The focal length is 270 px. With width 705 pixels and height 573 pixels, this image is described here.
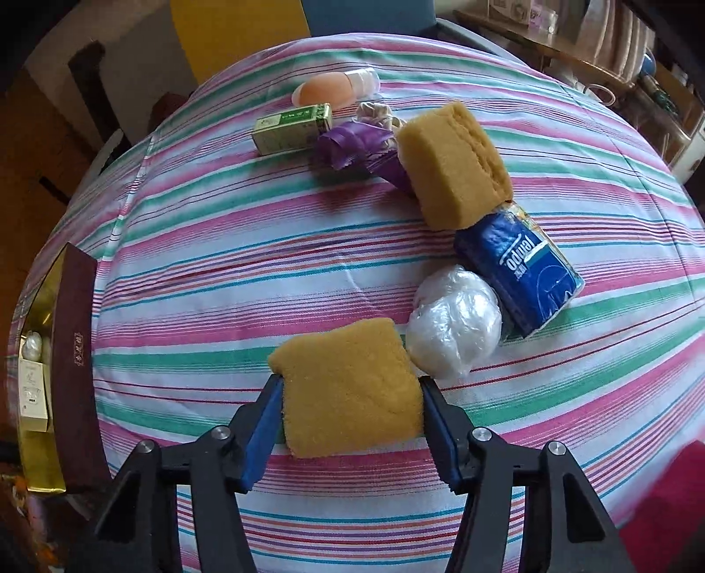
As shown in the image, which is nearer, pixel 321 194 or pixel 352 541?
pixel 352 541

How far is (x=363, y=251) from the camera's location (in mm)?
170

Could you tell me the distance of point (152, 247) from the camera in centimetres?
20.6

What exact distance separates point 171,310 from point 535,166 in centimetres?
33.0

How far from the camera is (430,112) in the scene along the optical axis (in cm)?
11.5

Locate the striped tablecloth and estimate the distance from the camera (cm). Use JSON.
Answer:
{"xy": [243, 247], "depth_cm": 18.6}

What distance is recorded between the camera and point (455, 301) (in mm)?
114

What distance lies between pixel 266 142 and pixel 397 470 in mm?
272

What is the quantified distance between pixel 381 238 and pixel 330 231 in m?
0.035

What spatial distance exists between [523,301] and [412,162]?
0.303 ft

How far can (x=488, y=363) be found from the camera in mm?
133

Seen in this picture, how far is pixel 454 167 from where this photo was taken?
116 mm

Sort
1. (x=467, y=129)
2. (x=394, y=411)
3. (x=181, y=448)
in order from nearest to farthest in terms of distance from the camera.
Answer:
(x=181, y=448) → (x=394, y=411) → (x=467, y=129)

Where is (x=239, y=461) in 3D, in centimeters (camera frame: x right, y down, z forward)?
(-3.2, 4.4, 6.5)

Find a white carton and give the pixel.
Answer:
(33, 395)

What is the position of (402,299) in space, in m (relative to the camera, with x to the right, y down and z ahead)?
(0.030, -0.005, 0.155)

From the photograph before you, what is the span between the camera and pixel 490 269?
13.0cm

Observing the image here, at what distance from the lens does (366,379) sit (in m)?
0.104

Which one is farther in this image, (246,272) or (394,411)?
(246,272)
